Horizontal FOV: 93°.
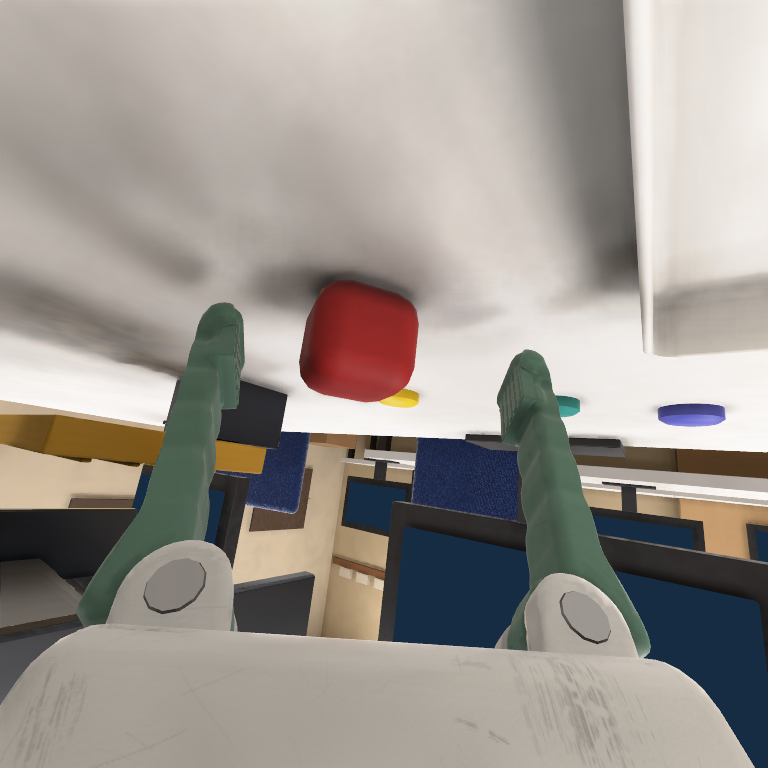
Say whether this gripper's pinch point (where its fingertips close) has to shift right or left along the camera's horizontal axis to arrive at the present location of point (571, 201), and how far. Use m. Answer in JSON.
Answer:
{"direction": "right", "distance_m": 0.058}

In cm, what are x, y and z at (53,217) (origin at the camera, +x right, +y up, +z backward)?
(-13.3, 6.7, -14.6)

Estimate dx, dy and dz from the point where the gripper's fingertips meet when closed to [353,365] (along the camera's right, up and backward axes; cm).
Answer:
(-1.0, -0.6, 2.7)

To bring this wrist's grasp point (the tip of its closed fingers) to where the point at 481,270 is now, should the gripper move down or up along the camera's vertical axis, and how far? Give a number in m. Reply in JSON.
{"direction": "up", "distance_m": 0.033}

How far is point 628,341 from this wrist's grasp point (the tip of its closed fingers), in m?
0.136

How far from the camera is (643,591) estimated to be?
453mm

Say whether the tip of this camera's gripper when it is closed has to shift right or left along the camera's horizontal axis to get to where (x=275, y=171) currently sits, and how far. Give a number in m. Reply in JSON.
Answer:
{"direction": "left", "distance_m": 0.030}

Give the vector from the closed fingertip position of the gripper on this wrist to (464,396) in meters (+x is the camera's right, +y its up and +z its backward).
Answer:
(0.083, -0.026, -0.186)

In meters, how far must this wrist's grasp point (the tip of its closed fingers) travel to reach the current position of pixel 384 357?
0.023

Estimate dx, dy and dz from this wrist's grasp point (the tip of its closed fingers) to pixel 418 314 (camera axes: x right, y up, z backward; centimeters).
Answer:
(2.1, 2.4, -1.7)

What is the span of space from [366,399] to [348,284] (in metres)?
0.055

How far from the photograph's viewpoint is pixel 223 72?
83mm

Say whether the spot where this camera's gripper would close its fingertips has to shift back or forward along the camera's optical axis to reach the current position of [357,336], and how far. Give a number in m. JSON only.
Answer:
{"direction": "back", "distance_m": 0.025}

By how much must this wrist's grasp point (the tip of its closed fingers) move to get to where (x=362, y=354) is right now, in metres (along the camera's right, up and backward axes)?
(-0.006, -0.001, 0.026)

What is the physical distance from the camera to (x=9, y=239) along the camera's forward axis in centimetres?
16.7

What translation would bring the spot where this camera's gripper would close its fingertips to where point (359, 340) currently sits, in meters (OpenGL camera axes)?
(-0.008, 0.005, 0.025)

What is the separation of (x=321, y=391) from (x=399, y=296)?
0.189 ft

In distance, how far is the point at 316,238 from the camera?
0.458 ft

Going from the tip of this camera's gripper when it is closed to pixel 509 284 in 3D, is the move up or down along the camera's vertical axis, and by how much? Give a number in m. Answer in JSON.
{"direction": "up", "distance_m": 0.029}

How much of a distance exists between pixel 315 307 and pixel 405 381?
2.02 inches
